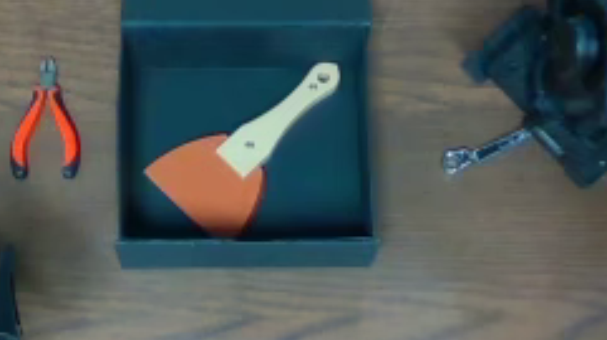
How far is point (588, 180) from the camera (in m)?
0.850
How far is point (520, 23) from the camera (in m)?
0.862
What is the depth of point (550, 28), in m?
0.841
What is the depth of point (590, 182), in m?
0.850
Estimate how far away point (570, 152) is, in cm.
83.1
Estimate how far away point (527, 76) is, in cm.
83.7
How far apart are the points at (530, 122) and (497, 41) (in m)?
0.067
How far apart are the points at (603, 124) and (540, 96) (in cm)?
6.1
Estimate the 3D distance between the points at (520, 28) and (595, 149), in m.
0.107
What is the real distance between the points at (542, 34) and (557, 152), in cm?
8.7
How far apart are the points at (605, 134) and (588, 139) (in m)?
0.014
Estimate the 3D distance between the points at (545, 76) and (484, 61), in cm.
8.3
